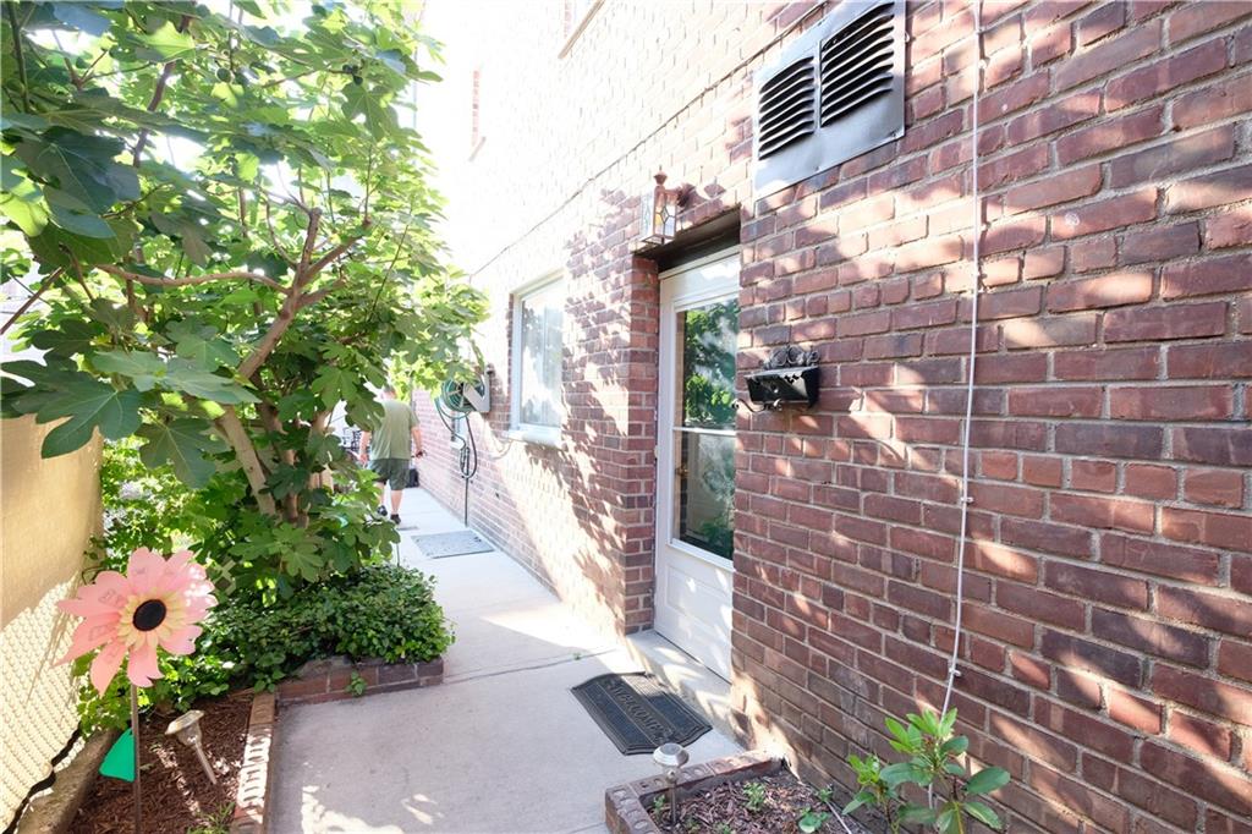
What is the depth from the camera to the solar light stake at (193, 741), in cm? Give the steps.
Opposite edges: (196, 710), (212, 784)
Physical span parallel to the image plane ≈ 26.3 cm
Span in pixels = √((212 - 196)² + (784 - 710)²) = 76 px
Focal length ≈ 590 px
Depth = focal length · physical span / span in pixels = 590 · 26.3 / 76 = 204.2 cm
